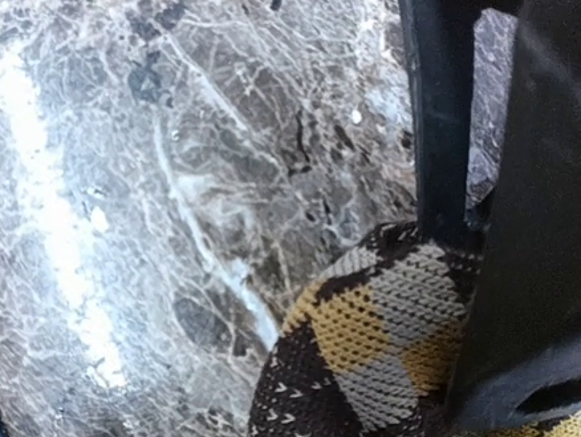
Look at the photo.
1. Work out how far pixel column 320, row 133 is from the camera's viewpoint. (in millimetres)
92 mm.
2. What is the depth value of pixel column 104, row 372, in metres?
0.086 m.
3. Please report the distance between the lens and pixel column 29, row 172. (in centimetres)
8.2 cm.
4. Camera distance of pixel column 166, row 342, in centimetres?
8.8 cm.
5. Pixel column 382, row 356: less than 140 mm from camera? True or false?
True.
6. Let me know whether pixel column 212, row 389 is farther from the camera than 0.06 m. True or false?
True.
